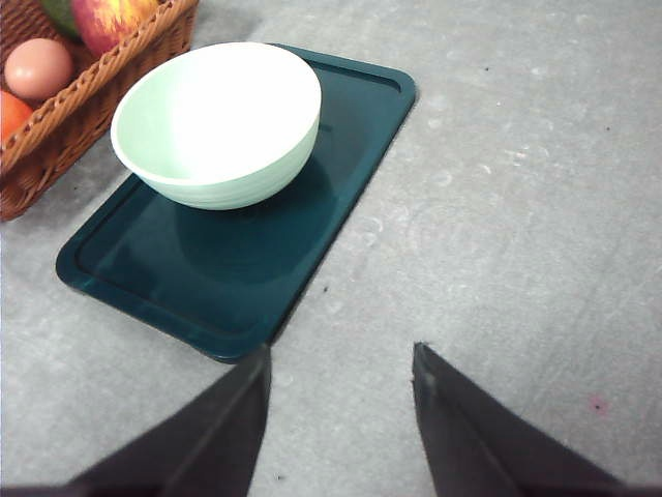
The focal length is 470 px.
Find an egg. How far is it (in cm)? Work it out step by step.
Position in the image: (39, 64)
Edges: (7, 84), (68, 53)
Size in pixels = √((68 - 7)² + (84 - 53)²) = 68 px
Real size ≈ 5.3 cm
Distance = focal length · real size / size in pixels = 470 · 5.3 / 68 = 36.6 cm
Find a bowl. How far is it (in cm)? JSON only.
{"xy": [214, 128], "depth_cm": 34.4}
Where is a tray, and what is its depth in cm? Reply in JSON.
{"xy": [217, 279], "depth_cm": 29.5}
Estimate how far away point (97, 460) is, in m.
0.244
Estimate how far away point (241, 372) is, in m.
0.107
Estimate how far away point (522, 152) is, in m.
0.336
